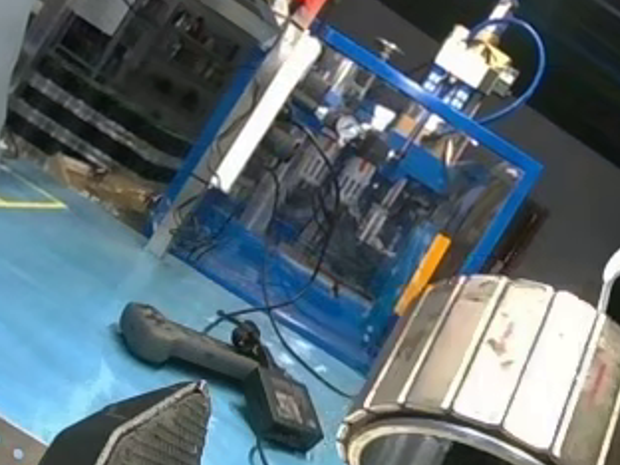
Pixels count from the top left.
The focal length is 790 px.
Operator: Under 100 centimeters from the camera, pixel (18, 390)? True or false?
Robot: true
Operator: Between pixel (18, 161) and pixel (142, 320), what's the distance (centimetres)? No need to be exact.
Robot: 70 centimeters
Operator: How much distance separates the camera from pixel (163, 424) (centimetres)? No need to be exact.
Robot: 9 centimeters
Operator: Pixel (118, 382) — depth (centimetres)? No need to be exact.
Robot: 71 centimeters
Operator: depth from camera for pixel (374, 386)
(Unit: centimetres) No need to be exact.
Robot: 13 centimeters
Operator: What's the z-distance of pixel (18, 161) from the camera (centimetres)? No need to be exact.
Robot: 139 centimeters
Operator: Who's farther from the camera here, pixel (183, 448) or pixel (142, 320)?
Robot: pixel (142, 320)
